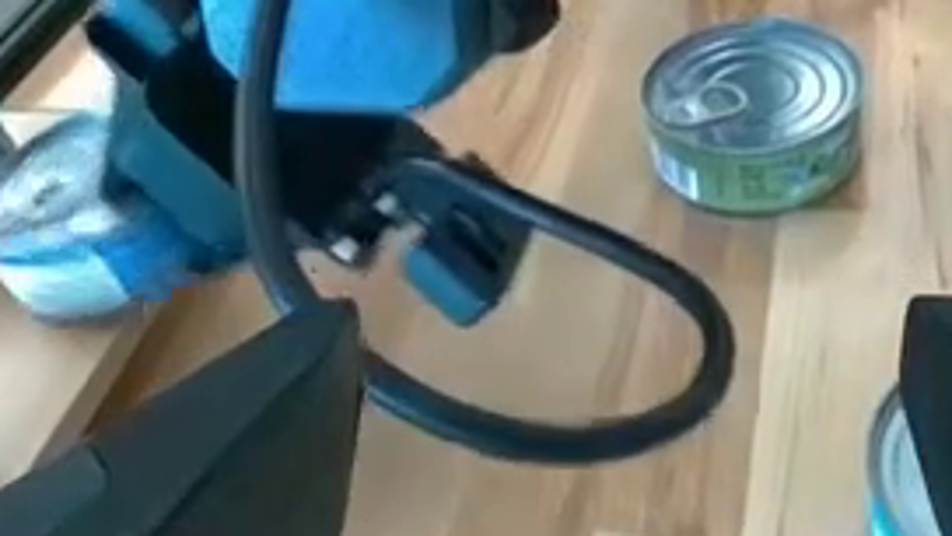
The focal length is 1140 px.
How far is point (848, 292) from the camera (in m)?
0.393
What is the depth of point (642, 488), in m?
0.347
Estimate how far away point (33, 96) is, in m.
0.593
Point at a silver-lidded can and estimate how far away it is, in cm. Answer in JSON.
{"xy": [757, 82], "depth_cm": 44.2}
